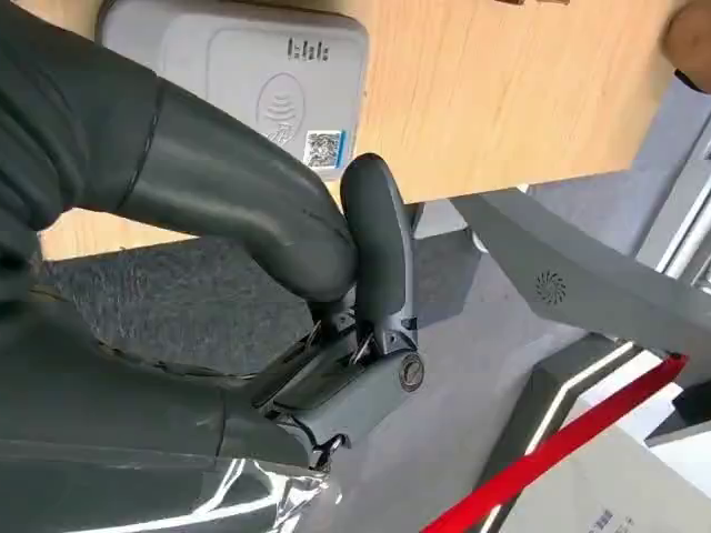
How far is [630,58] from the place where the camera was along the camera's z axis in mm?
466

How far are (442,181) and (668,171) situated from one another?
10.071 feet

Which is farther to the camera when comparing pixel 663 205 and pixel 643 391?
pixel 663 205

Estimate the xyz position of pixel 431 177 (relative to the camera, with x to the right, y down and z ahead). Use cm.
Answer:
(6.2, -7.2, 38.5)

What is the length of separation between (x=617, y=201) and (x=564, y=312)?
1.642m

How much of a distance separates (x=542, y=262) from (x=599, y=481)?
242.2 centimetres

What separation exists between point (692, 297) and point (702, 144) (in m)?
2.308

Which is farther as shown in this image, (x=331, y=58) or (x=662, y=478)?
(x=662, y=478)

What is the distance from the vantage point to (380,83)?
0.310m

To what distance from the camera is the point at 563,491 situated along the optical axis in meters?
3.186

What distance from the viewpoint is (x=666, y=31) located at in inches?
18.87

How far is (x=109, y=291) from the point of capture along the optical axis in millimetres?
1103

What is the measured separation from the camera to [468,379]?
2563 millimetres

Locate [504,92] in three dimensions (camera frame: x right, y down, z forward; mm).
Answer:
(121, -141, 385)

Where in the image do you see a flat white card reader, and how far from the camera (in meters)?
[237,60], 0.221 meters

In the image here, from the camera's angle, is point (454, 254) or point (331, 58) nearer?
point (331, 58)

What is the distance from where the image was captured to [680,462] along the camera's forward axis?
2.736m

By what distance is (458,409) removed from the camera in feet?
8.891
